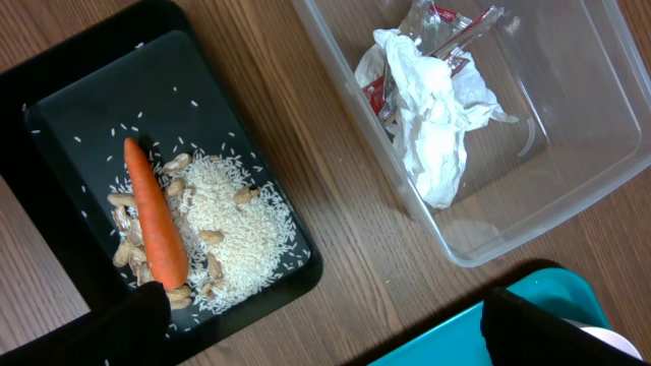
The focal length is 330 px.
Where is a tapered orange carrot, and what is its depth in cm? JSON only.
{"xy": [154, 229], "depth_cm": 28.0}
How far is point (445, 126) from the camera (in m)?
0.26
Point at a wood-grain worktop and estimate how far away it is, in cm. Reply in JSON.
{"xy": [336, 183], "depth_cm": 31.5}
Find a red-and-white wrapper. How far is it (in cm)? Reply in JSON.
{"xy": [447, 24], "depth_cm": 29.2}
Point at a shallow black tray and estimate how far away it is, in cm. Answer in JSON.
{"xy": [61, 112], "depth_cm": 29.1}
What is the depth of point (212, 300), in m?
0.31
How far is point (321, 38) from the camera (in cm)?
23.2
